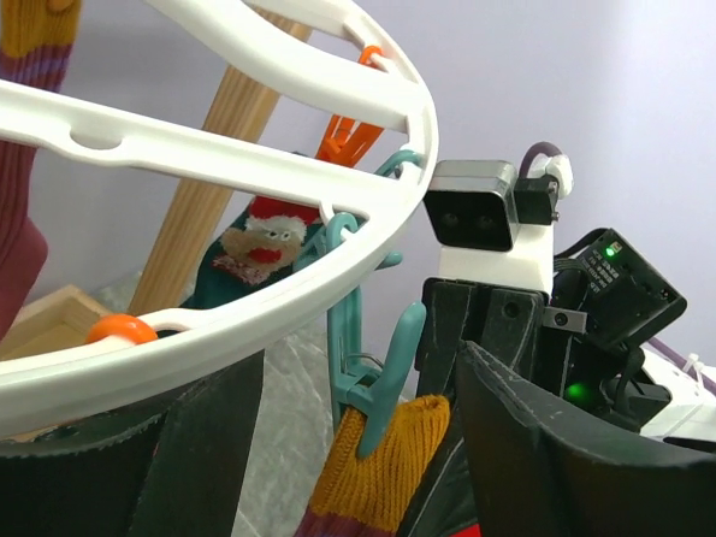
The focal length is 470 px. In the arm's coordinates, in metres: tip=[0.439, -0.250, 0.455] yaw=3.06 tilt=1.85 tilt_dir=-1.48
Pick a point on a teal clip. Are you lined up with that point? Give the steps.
Teal clip: at (364, 391)
Spot straight below the gripper: (340, 373)
Error right in the image ≈ 0.007 m
Error up in the image ≈ -0.005 m
Image right, in the arm's axes = (cos(yaw), sin(yaw)) = (cos(3.06), sin(3.06)) = (-0.997, 0.082)
Image up, in the arm's axes = (-sin(yaw), cos(yaw)) = (-0.082, -0.997)
Move = error right × image right + error up × image up = 0.007 × (-0.997, 0.082) + (-0.005) × (-0.082, -0.997) = (-0.007, 0.006) m
New position = tip + move = (0.439, -0.250) + (-0.007, 0.006) = (0.432, -0.244) m
Length of the move = √((-0.007)² + 0.006²) = 0.009 m
Lined up (within 0.02 m)? 0.009 < 0.02, so yes
